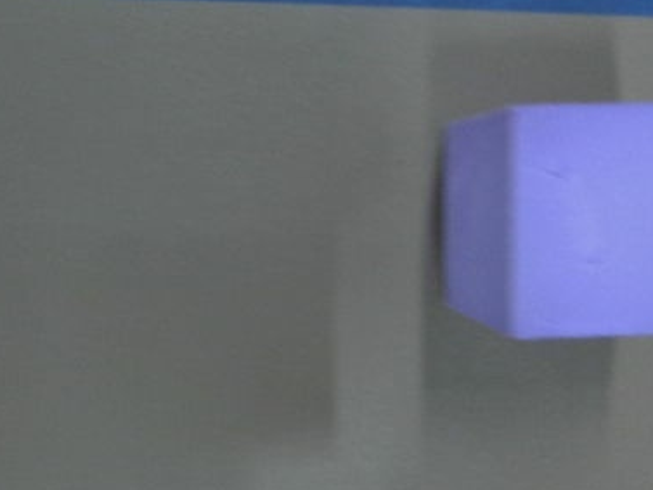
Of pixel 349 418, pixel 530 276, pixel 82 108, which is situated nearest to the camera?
pixel 530 276

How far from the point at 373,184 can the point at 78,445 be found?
0.129 metres

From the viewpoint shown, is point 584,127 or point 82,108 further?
point 82,108

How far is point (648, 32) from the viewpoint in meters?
0.276

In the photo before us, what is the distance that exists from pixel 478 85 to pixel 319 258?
78mm

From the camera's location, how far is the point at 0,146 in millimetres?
247

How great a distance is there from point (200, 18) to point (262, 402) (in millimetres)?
128

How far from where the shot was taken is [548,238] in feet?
0.694

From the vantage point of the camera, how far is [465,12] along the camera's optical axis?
10.48 inches

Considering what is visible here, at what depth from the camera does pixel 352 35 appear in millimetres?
261

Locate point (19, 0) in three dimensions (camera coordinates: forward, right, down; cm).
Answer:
(24.4, -9.8, -7.8)

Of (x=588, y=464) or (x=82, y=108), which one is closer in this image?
(x=82, y=108)

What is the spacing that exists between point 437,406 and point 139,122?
0.448ft

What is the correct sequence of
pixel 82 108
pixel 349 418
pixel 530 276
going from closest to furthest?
pixel 530 276
pixel 82 108
pixel 349 418

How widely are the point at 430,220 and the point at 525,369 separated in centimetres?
6.0

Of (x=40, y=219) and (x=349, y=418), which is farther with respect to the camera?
(x=349, y=418)

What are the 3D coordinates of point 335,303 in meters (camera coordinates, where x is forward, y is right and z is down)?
(0.267, 0.003, 0.019)

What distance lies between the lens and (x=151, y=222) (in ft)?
0.839

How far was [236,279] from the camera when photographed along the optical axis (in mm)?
261

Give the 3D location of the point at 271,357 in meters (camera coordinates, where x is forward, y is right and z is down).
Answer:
(0.265, -0.018, 0.037)

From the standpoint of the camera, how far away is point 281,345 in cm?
26.5

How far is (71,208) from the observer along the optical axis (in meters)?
0.252

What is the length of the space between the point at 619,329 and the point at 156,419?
0.469ft
